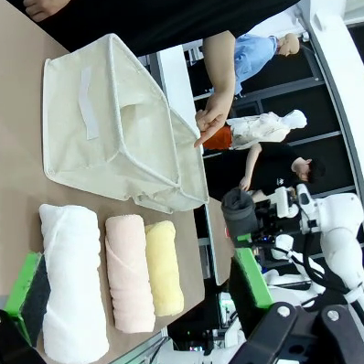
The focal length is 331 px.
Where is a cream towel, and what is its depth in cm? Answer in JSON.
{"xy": [128, 273], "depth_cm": 55.2}
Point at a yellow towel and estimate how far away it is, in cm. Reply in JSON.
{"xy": [163, 266], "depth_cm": 69.5}
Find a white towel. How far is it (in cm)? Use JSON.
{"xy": [72, 281], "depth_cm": 38.8}
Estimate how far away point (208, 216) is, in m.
2.10
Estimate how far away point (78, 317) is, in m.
0.37
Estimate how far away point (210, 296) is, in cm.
188.6
